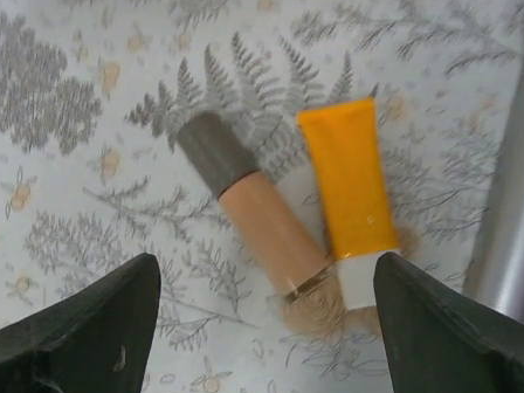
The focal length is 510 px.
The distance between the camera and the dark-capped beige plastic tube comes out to 26.7 cm.
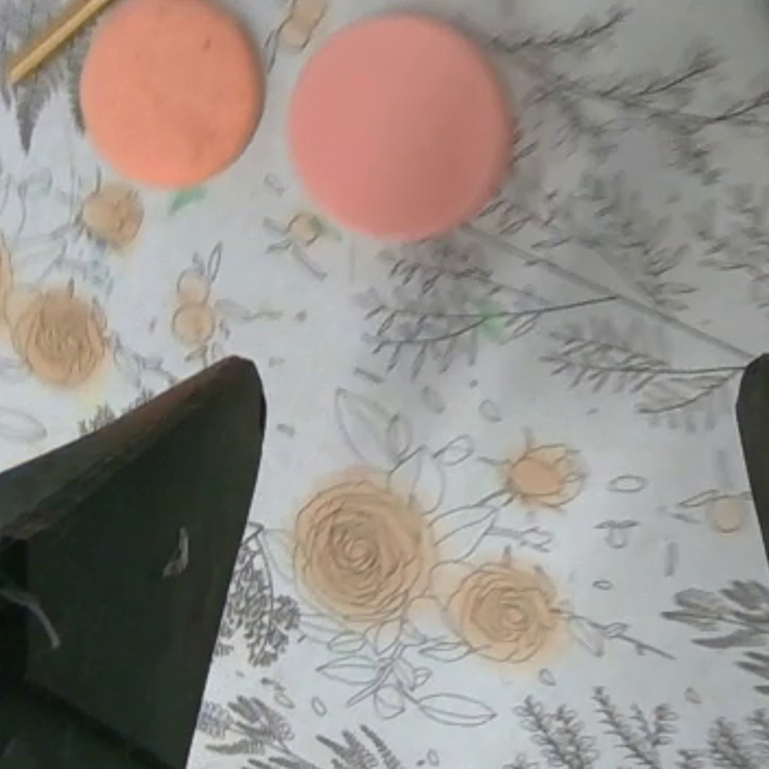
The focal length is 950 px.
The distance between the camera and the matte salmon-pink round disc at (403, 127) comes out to 23.0 cm.
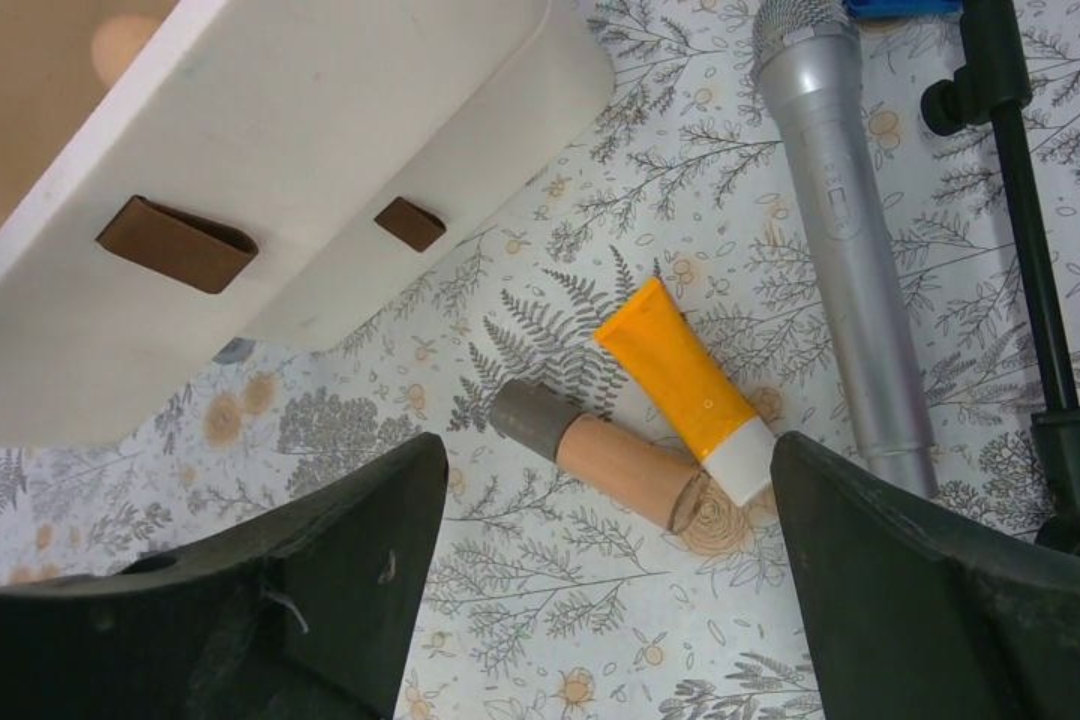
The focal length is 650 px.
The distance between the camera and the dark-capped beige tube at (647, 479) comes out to 30.3 cm.
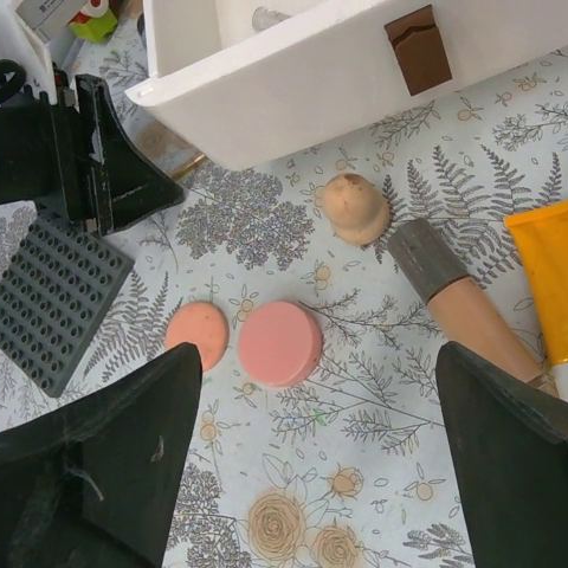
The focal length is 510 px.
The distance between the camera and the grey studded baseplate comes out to 43.2 cm.
